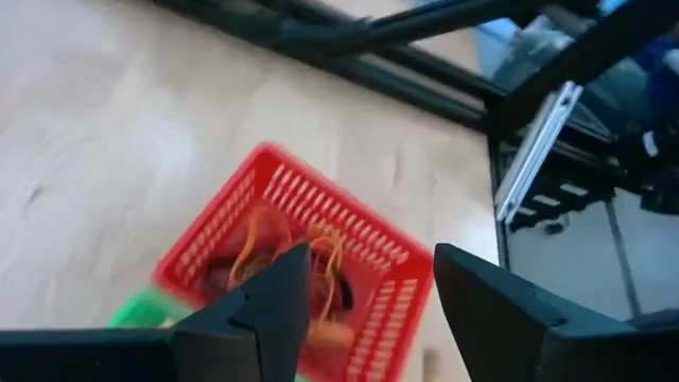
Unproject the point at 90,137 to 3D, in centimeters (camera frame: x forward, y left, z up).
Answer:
(23.7, 17.5, 4.0)

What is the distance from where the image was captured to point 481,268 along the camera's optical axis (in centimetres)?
8.4

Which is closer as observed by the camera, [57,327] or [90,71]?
[57,327]

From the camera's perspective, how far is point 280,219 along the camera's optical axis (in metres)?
0.25

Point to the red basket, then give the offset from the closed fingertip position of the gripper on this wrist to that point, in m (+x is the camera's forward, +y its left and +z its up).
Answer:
[378, 270], offset (0.148, -0.017, -0.037)

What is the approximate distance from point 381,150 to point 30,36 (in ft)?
0.94

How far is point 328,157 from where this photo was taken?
0.991ft

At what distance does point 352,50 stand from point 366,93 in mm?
47

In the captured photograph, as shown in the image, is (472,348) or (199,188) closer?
(472,348)

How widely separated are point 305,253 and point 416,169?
25.6 centimetres

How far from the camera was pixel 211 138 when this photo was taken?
26.9cm

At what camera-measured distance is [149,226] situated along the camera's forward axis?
0.23 meters

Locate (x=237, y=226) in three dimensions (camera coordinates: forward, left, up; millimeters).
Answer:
(241, 74, -22)

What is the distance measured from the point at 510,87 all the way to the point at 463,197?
16.3 centimetres

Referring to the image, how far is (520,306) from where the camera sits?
0.213ft

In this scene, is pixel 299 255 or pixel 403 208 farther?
pixel 403 208

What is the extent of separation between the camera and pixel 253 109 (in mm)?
293

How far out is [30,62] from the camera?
0.24 m
